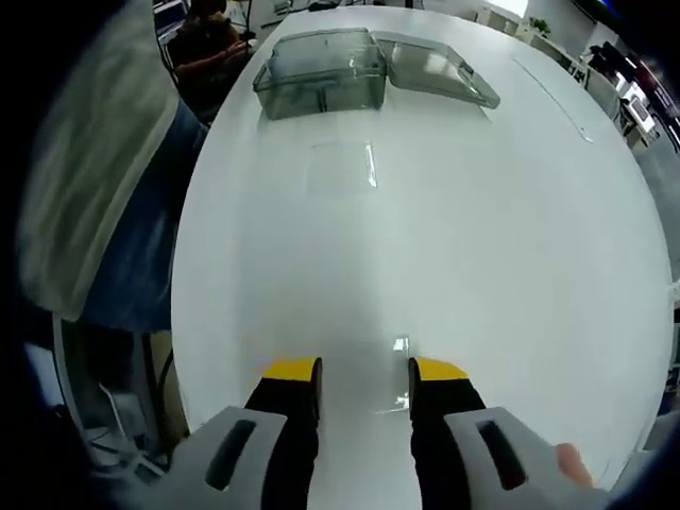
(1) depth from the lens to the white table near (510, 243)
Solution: 13.9 cm
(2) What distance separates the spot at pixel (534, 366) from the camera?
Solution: 11.3 cm
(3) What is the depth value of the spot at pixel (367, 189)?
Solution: 15.2 cm
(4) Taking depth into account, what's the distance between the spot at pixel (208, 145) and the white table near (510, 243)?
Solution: 29.4 cm
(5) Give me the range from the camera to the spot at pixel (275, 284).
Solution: 13.5 cm
